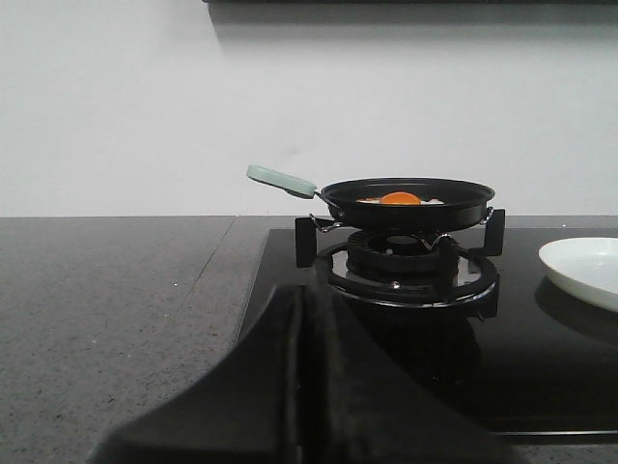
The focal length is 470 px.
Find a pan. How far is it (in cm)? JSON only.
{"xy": [462, 208], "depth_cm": 39.7}
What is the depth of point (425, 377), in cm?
30.2
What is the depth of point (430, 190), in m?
0.519
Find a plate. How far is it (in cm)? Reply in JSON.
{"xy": [580, 265], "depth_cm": 48.3}
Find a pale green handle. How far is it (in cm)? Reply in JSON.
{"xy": [299, 188], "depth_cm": 41.3}
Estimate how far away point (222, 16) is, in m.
0.672
